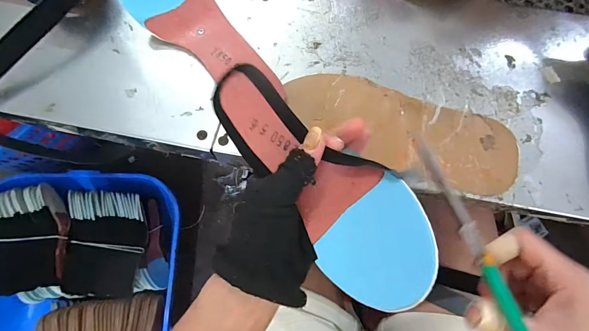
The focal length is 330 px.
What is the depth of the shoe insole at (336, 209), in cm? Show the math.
Edges: (247, 64), (415, 307)
Physical span: about 21.0 cm
Span in the image = sqrt((415 - 247)^2 + (307 - 64)^2) = 295 px
Distance = focal length * physical span / span in the image = 330 * 21.0 / 295 = 23.5 cm
